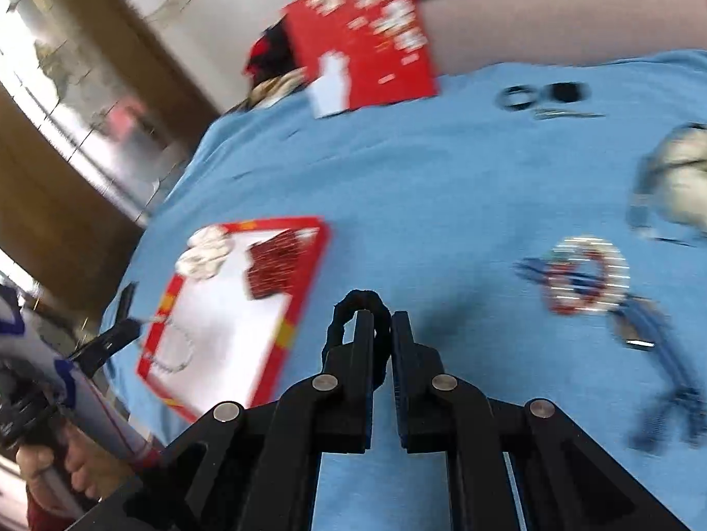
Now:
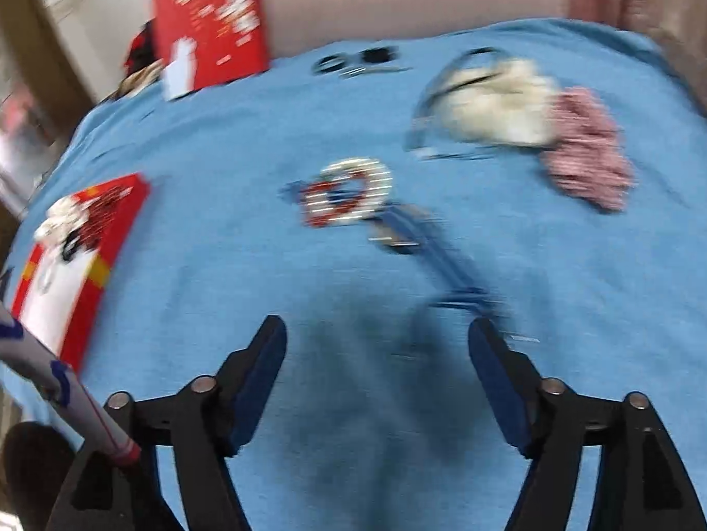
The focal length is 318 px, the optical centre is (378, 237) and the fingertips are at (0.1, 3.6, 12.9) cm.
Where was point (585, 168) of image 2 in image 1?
out of view
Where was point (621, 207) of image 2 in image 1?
out of view
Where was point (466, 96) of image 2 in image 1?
[685, 178]
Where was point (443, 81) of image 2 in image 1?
[664, 155]
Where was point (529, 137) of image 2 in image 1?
out of view
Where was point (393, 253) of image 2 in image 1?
[628, 347]
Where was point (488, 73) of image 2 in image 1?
[704, 156]
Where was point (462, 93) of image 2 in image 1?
[682, 174]
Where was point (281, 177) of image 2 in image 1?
[506, 246]
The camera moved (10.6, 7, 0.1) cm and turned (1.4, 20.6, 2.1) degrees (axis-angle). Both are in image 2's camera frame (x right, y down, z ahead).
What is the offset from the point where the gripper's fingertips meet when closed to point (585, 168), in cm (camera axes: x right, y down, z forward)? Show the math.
Same point in image 1: out of view, so can't triangulate
Depth by eye: about 18.8 cm
Right of the camera: about 14.9 cm
Down from the camera: about -4.9 cm
Offset = (right, down, depth) - fingertips = (14.9, -4.9, 18.8) - (0.1, 3.6, 12.9) = (14.8, -8.5, 5.9) cm
Between the fingers? no
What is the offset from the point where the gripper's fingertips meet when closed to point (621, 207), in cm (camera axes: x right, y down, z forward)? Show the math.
Same point in image 1: out of view, so can't triangulate
Depth by eye: about 18.7 cm
Right of the camera: about 18.3 cm
Down from the camera: about -2.3 cm
Offset = (right, down, depth) - fingertips = (18.3, -2.3, 18.7) - (0.1, 3.6, 12.9) = (18.2, -5.9, 5.8) cm
Between the fingers? no
